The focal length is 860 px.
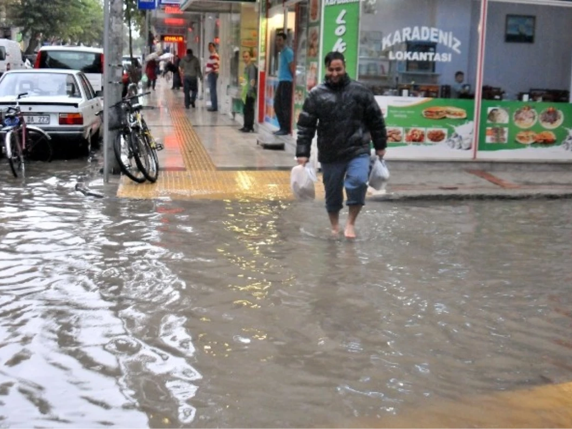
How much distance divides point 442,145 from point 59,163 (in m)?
6.08

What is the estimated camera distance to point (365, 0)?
12308 mm

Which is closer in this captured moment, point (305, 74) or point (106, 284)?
point (106, 284)

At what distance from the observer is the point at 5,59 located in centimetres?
4283

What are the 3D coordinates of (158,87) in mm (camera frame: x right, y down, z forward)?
(-6190, -6177, 41981)

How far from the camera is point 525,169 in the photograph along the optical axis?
43.5ft

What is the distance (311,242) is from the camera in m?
8.20

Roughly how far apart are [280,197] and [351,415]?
6.57 meters

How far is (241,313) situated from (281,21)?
37.0ft

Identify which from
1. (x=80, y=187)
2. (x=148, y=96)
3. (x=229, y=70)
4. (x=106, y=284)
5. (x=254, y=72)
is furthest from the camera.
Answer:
(x=148, y=96)

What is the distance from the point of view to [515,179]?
12284mm

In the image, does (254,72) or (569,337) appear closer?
(569,337)

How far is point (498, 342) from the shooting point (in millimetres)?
5410

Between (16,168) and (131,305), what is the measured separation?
282 inches

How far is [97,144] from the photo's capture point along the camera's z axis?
16926 mm

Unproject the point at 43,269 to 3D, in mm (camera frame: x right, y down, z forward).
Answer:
(-1960, 446, 6978)

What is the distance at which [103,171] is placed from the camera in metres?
11.7

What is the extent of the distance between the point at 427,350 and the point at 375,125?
322 centimetres

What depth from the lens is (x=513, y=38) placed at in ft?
42.9

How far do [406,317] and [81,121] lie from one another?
30.5ft

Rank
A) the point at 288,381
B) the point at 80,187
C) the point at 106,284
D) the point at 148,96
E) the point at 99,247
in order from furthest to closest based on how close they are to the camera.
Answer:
the point at 148,96, the point at 80,187, the point at 99,247, the point at 106,284, the point at 288,381

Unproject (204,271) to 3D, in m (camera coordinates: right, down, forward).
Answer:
(-0.66, 0.46, 6.99)
